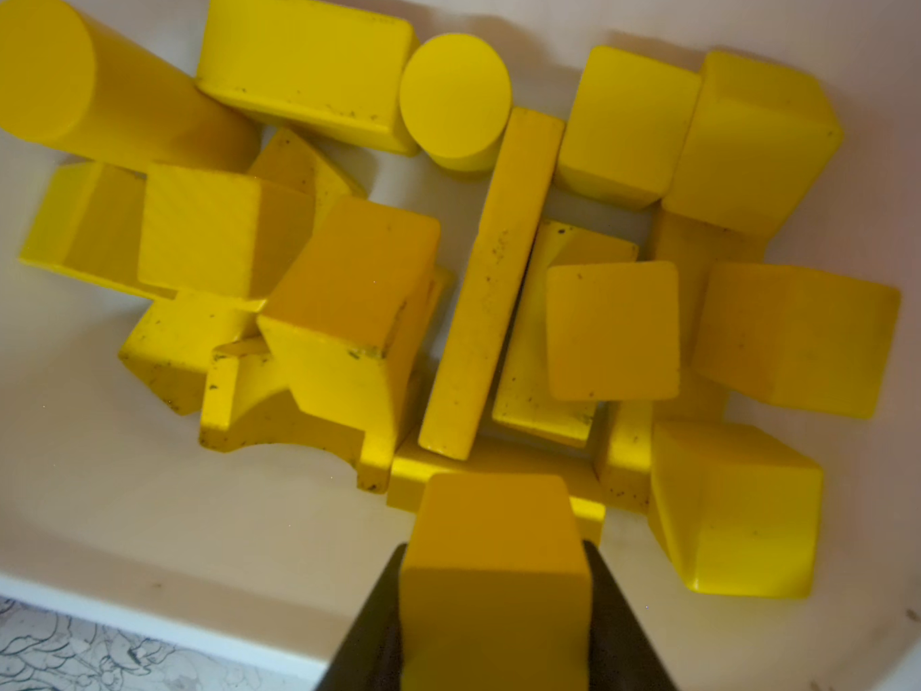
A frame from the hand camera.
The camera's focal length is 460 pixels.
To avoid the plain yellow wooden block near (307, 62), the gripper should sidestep right.
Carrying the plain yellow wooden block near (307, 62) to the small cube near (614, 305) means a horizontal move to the right in the frame.
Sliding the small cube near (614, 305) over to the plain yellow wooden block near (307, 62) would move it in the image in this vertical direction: up.
